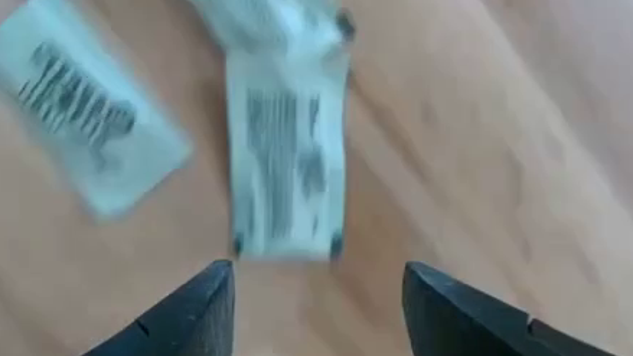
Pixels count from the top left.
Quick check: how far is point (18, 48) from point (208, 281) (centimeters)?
9.7 cm

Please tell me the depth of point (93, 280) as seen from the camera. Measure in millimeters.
144 mm

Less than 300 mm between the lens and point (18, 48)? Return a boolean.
true

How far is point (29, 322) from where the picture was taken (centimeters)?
14.4 cm

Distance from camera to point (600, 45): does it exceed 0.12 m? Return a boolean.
true

